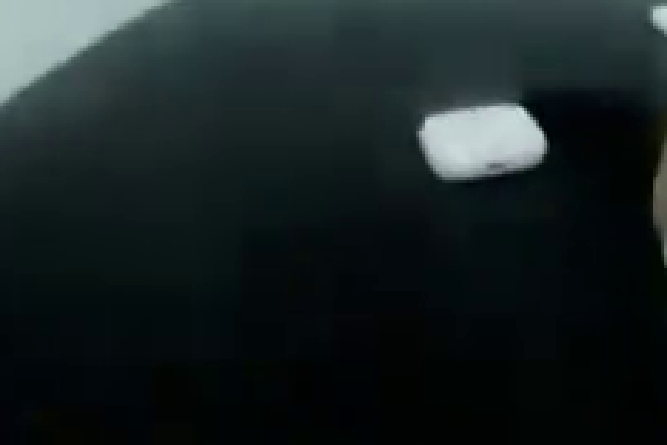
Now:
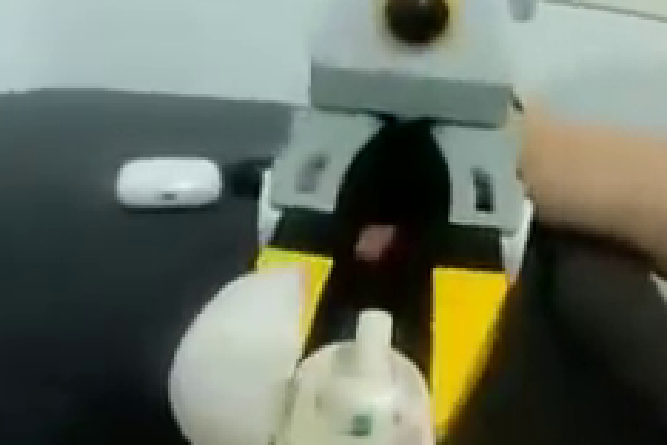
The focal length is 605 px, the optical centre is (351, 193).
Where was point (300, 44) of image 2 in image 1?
out of view
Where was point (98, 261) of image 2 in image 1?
[472, 281]
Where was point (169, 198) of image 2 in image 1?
[495, 167]
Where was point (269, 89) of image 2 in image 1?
out of view
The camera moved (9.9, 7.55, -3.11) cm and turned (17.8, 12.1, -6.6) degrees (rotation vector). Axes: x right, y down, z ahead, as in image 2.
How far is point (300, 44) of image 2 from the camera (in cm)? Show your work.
Match in image 1: out of view, so can't triangulate
Estimated depth ≈ 68.9 cm
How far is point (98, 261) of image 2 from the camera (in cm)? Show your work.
Match in image 1: (472, 281)
Lens distortion: too large to triangulate
Estimated depth ≈ 24.0 cm
